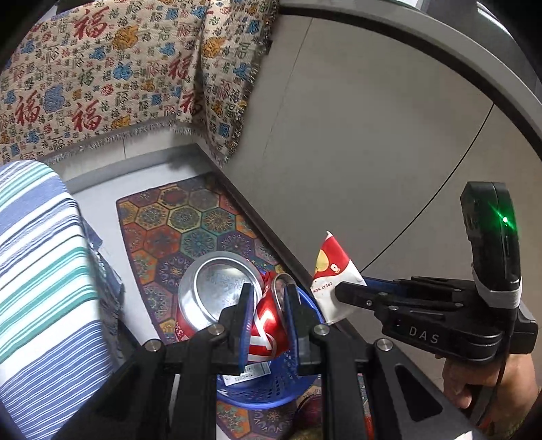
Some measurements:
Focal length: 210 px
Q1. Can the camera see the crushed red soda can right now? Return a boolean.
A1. True

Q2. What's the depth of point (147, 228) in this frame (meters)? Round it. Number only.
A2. 0.64

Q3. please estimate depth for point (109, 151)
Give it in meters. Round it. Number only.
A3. 0.60

